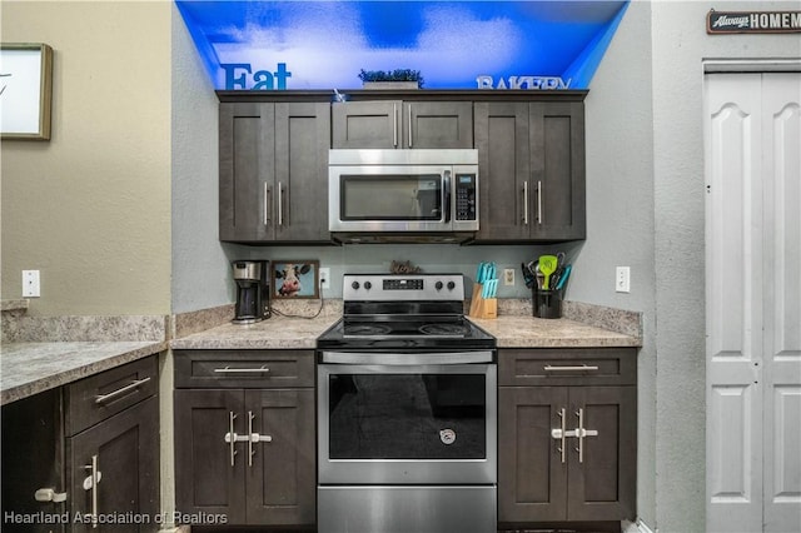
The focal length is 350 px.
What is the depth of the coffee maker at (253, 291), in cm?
195.2
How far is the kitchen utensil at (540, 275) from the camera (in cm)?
206.1
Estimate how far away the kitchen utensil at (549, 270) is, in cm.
204.1
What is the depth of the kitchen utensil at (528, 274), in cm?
216.2
